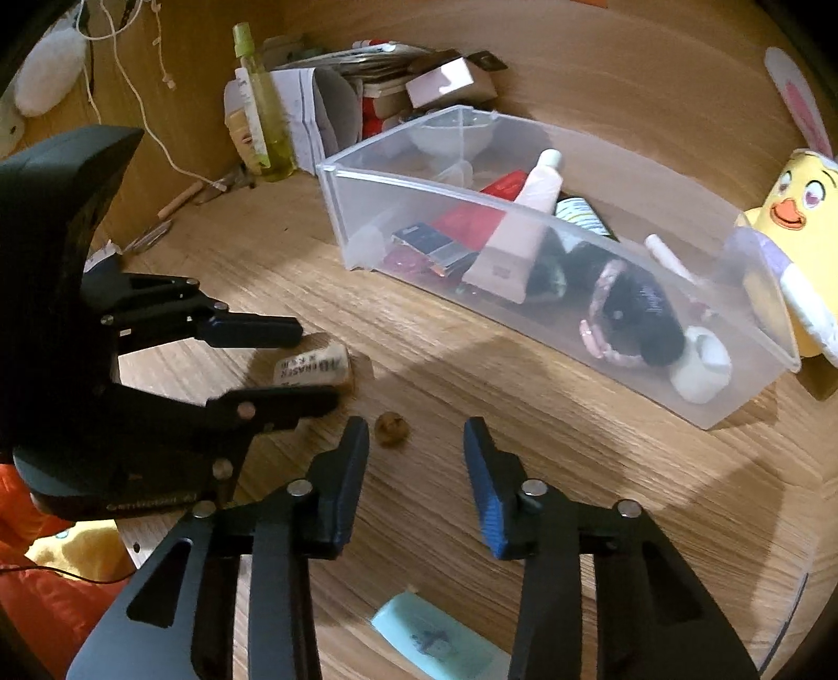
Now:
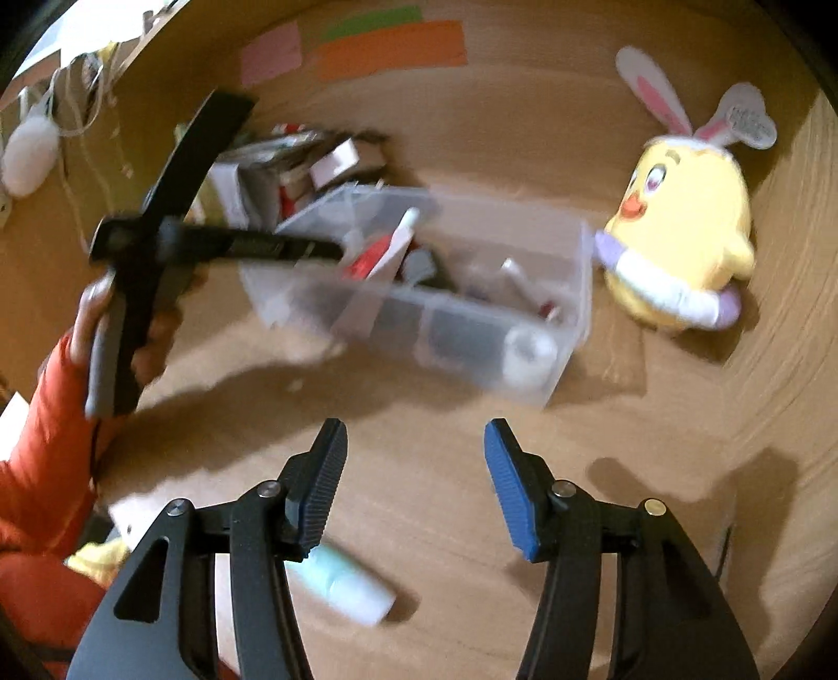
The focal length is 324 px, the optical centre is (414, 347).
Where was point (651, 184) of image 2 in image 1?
[809, 198]
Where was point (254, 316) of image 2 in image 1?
[327, 254]
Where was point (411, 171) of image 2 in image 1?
[528, 109]
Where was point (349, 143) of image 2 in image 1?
[460, 61]
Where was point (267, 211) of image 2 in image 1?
[346, 126]
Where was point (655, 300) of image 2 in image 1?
[811, 327]
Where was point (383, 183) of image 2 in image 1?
[499, 114]
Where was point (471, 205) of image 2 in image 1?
[623, 159]
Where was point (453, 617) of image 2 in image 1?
out of view
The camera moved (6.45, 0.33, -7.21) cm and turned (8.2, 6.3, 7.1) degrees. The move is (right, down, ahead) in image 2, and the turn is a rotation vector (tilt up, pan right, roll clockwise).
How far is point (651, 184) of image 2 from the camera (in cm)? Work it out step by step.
Same point in image 1: (809, 198)
Lens distortion: too large to triangulate
Depth ~ 18.0 cm
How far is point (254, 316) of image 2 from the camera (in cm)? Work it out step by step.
Same point in image 1: (327, 254)
Lens distortion: too large to triangulate
Depth ~ 30.2 cm
